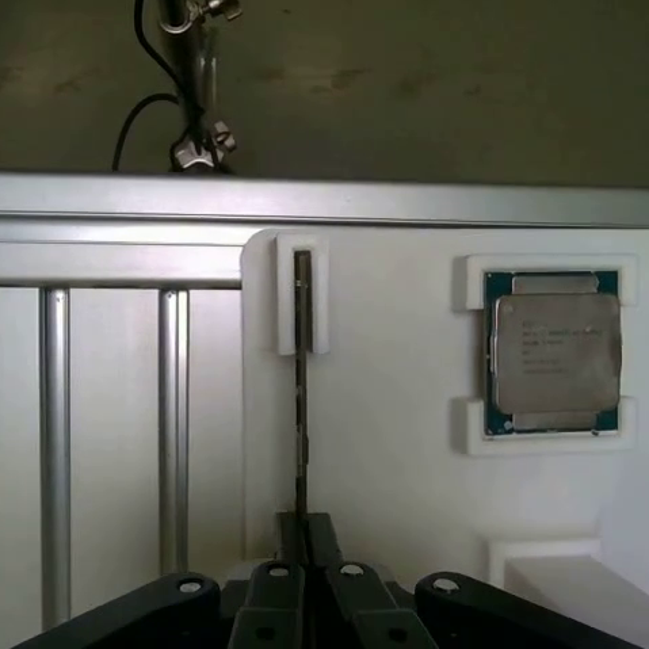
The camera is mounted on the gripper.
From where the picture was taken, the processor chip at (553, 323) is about 16.5 cm away.
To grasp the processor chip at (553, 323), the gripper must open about 4.3 cm.
